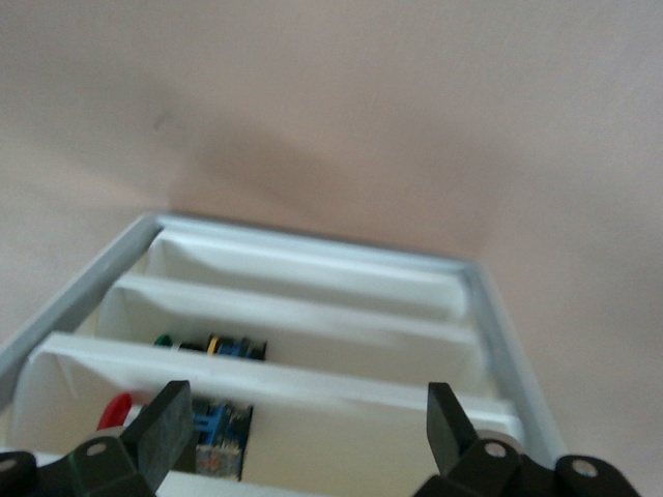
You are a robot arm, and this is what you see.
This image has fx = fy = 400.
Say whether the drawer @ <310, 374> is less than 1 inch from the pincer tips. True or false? false
